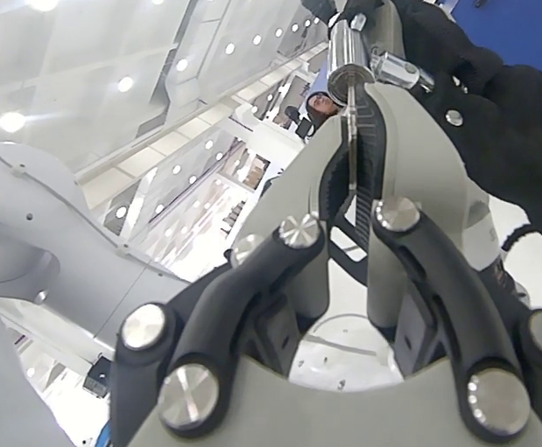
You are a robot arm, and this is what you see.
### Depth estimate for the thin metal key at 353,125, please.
~115mm

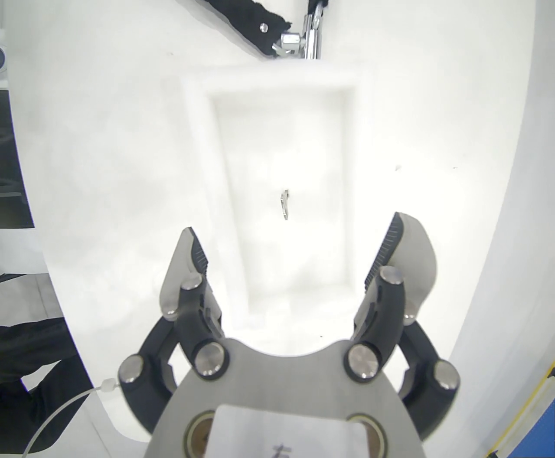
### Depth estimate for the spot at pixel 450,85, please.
~210mm

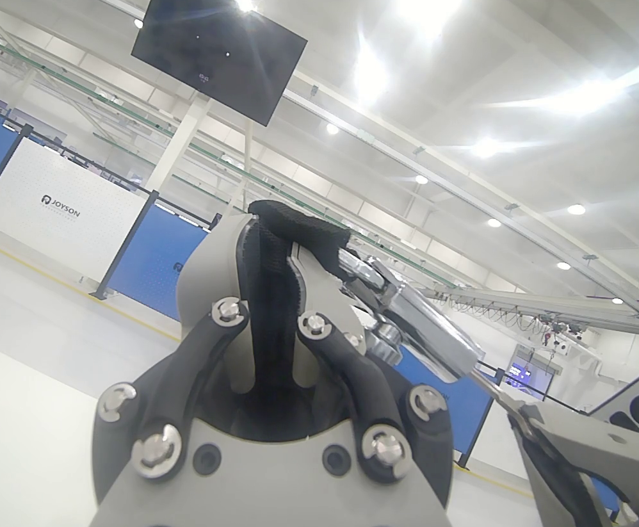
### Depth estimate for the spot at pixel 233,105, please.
~3277mm

